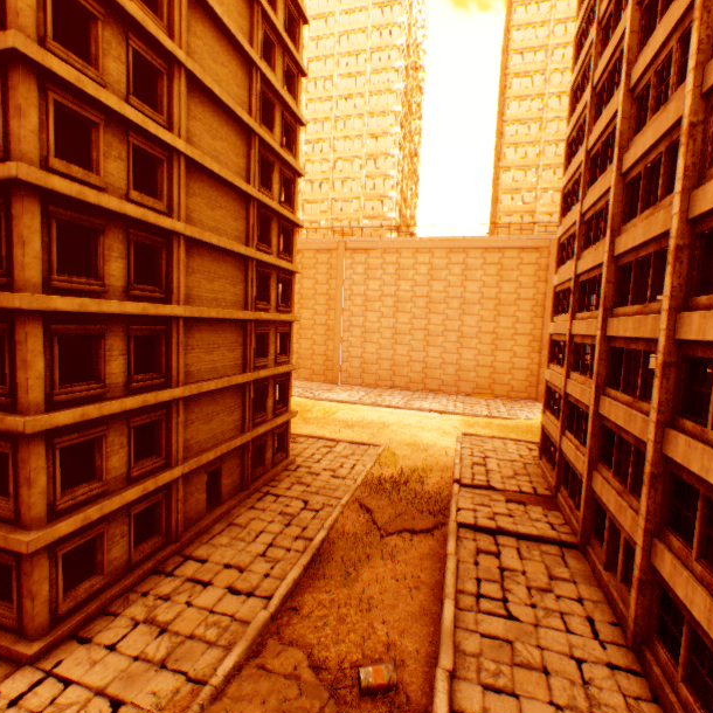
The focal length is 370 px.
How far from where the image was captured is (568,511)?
58.0 feet

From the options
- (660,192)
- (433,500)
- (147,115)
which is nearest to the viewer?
(660,192)

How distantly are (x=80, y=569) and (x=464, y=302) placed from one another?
4088 centimetres

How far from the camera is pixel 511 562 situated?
14.1 metres

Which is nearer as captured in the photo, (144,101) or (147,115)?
(147,115)

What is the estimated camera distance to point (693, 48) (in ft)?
30.0

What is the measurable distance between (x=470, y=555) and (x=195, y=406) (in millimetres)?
12593

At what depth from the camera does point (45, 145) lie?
9764 mm

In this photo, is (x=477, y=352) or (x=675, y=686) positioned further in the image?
(x=477, y=352)

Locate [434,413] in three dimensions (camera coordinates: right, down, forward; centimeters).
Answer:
(753, 545, 3599)

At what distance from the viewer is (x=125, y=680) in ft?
31.6

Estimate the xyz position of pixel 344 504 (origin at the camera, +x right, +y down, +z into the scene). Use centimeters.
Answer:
(-60, 749, 1904)

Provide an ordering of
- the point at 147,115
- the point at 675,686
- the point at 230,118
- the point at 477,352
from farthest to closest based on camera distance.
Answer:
1. the point at 477,352
2. the point at 230,118
3. the point at 147,115
4. the point at 675,686

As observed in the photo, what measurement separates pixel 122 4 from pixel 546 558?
925 inches

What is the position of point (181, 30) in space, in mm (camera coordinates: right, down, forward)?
(-6240, -11654, 13430)

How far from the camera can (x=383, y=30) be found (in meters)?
53.8

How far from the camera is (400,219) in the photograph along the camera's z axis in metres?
59.7

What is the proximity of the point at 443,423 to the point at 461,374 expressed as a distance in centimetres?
1390

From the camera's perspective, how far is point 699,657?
9822 mm

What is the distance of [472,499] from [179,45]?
908 inches

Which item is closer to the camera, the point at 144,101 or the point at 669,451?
the point at 669,451

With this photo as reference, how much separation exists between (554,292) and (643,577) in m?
17.6

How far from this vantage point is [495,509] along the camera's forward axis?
18.2 meters
